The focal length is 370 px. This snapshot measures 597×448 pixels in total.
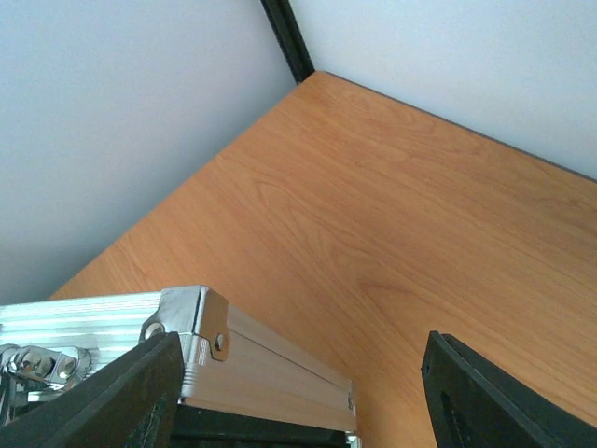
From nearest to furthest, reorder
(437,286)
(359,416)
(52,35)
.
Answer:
(359,416), (437,286), (52,35)

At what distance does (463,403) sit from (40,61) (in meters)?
0.512

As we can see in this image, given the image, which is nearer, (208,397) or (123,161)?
(208,397)

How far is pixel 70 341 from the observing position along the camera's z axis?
12.0 cm

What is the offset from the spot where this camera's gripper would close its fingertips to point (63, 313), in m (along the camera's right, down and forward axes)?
(-0.083, -0.003, 0.031)

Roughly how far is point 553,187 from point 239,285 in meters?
0.322

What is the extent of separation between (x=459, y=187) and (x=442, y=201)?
2.3 cm

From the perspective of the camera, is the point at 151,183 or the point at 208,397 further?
the point at 151,183

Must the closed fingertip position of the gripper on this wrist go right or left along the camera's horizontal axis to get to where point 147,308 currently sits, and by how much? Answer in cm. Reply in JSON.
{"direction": "left", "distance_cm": 4.8}

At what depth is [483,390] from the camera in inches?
2.54

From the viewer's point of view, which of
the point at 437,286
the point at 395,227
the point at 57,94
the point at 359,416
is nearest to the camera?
the point at 359,416

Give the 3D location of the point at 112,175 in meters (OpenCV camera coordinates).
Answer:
(-0.268, -0.068, 0.521)

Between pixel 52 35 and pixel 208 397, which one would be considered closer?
pixel 208 397

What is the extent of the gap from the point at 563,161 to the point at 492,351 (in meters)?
0.195

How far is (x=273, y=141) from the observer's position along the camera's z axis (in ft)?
1.665

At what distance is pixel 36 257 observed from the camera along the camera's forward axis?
20.32 inches

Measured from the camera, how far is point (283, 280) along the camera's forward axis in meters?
0.382

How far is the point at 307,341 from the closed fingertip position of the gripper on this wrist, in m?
0.253

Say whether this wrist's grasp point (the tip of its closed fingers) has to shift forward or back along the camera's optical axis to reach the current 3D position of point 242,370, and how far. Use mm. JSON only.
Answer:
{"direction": "forward", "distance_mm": 31}

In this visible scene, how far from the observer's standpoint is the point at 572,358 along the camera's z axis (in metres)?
0.261

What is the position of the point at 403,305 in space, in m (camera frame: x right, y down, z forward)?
(0.093, 0.073, 0.324)

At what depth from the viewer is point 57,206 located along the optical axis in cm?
49.7

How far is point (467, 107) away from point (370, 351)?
0.887 ft

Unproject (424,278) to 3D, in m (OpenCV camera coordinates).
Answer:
(0.114, 0.050, 0.330)

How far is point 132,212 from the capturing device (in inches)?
22.44

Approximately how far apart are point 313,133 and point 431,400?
0.431 m

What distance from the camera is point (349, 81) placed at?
0.520 meters
